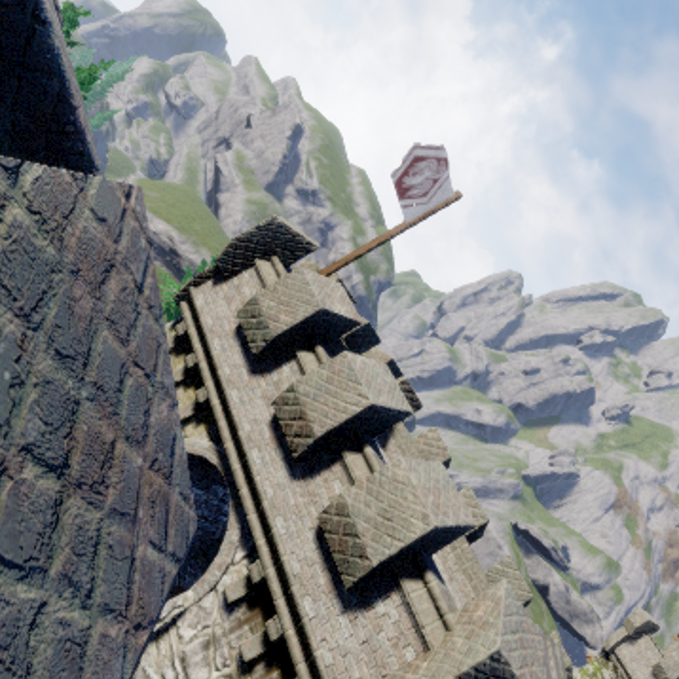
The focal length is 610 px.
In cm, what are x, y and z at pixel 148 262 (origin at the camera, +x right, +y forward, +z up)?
(-65, 222, 28)

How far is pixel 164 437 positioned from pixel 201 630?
10.8 m

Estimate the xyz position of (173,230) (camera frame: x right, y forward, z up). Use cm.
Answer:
(-2064, 8079, 1451)

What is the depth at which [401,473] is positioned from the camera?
419 inches

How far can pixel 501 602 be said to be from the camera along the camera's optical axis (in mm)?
9581

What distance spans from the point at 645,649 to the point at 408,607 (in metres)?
43.8

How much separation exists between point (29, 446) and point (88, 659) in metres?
0.51

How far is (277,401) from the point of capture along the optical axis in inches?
491

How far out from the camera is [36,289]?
55.9 inches

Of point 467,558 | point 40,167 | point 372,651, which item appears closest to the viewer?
point 40,167

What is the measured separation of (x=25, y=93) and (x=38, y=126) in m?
0.17

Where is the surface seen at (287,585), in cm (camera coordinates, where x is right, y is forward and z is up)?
(-77, 1106, -408)

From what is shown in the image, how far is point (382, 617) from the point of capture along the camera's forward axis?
10.2 m

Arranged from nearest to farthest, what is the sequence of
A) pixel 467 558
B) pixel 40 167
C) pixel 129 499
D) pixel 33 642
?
pixel 33 642, pixel 40 167, pixel 129 499, pixel 467 558

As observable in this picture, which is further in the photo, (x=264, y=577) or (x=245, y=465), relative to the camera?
(x=245, y=465)

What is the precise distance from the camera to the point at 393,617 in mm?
10134

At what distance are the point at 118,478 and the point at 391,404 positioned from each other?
10323mm

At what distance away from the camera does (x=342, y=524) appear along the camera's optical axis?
10.7m

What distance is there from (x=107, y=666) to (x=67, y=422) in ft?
1.90

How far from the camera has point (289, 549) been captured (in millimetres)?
11335

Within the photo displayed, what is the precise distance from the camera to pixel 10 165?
1354mm

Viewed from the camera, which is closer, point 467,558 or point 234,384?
point 234,384

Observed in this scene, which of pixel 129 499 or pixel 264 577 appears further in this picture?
pixel 264 577
